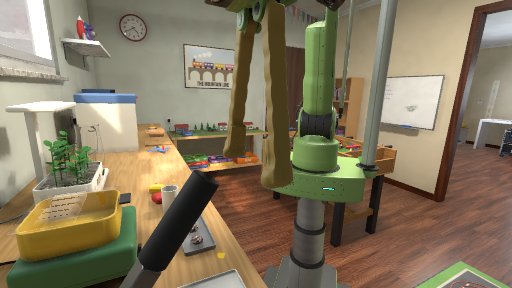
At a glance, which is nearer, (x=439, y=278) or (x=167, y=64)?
(x=439, y=278)

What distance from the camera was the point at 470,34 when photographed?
2.41m

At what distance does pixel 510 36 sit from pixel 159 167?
24.806ft

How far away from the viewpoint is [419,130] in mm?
2933

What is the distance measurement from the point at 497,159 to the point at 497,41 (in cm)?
290.9

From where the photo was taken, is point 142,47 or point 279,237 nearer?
point 279,237

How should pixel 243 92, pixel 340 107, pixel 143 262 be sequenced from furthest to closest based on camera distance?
pixel 340 107, pixel 243 92, pixel 143 262

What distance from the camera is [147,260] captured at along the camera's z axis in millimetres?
195

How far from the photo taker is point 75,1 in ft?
6.74

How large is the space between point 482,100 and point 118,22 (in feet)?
27.40

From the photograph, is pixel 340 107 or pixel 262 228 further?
pixel 262 228

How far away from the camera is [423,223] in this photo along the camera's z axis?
2327mm

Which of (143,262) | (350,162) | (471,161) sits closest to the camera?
(143,262)

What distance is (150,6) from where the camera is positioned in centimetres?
285.9

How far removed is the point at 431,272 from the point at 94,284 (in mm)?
2115

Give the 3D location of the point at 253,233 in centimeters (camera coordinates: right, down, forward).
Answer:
(-2.2, 80.5, 207.5)

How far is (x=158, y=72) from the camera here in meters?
3.05

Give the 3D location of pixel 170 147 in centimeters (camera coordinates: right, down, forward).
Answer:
(-59.1, 2.4, 159.6)

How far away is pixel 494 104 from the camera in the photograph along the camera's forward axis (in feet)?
19.43

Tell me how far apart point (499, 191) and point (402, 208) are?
179.9 cm

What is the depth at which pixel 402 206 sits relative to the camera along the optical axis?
267.1cm

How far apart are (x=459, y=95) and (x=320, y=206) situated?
262.8cm

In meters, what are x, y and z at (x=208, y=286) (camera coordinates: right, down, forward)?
(-0.098, 0.293, 0.475)
